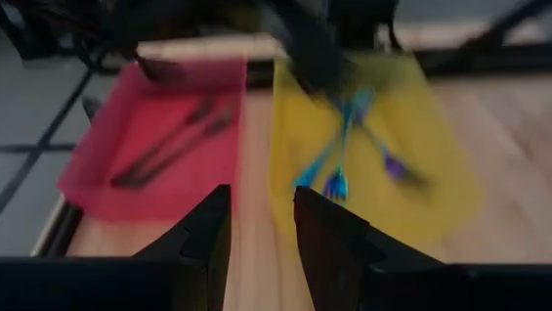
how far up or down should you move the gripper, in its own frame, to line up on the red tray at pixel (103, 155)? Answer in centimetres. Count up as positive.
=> -9.0
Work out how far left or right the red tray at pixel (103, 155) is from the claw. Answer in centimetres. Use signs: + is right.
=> -18.7
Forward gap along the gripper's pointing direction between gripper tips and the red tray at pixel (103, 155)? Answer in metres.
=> 0.275
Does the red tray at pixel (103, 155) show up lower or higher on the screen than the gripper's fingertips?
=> higher
